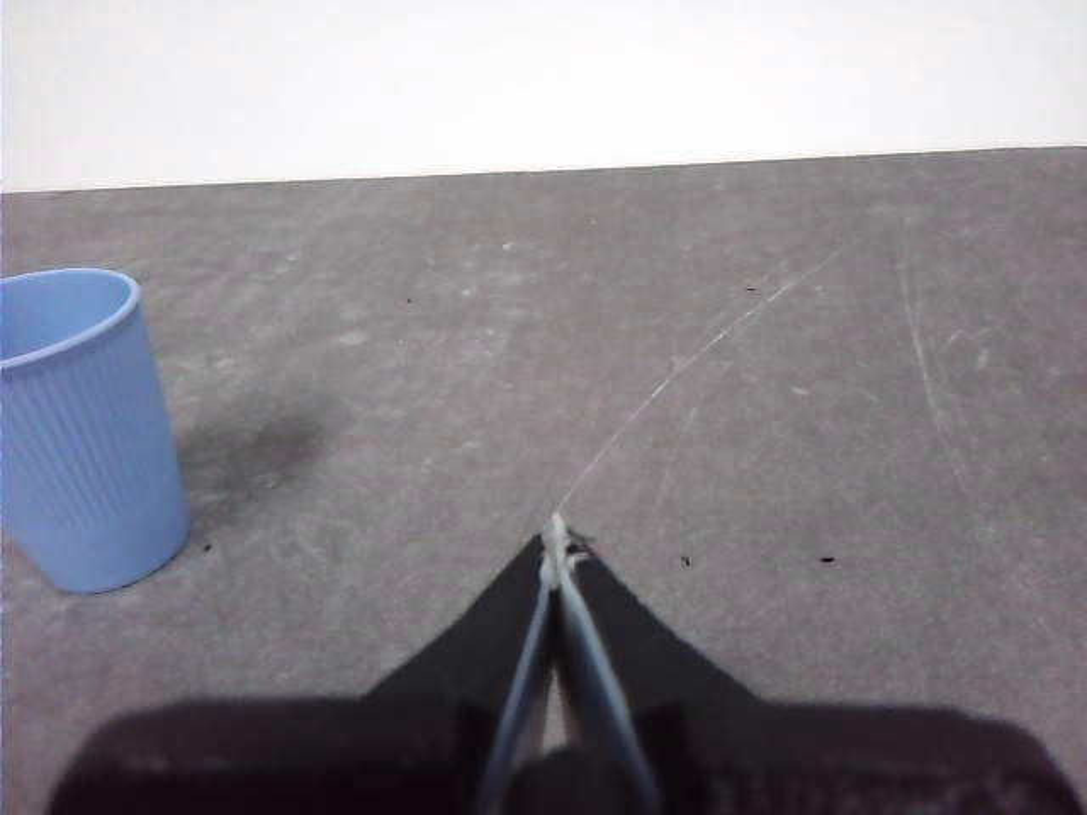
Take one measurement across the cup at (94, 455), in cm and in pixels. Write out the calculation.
True span ≈ 12.5 cm
Opposite edges: (94, 269), (94, 591)
Span in the image = 591 − 269 = 322 px
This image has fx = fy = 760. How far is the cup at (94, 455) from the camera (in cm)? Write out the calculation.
Depth = focal length × true span ÷ span in the image = 760 × 12.5 ÷ 322 = 29.5 cm
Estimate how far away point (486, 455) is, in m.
0.361
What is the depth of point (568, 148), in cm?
72.8
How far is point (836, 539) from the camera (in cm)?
30.0
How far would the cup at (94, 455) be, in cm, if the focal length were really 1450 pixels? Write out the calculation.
Depth = focal length × true span ÷ span in the image = 1450 × 12.5 ÷ 322 = 56.3 cm
